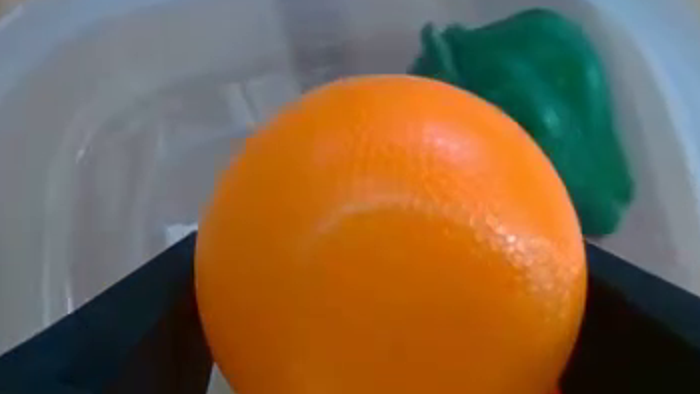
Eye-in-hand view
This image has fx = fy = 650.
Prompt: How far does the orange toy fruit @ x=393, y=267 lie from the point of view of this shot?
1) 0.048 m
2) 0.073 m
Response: 2) 0.073 m

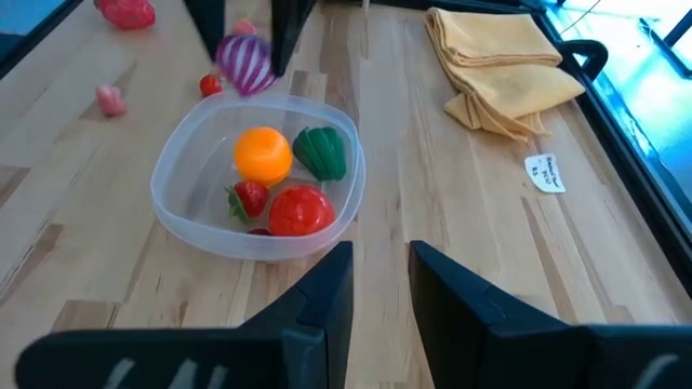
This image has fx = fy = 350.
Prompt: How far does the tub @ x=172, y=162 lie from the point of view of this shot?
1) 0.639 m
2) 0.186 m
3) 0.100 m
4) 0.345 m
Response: 4) 0.345 m

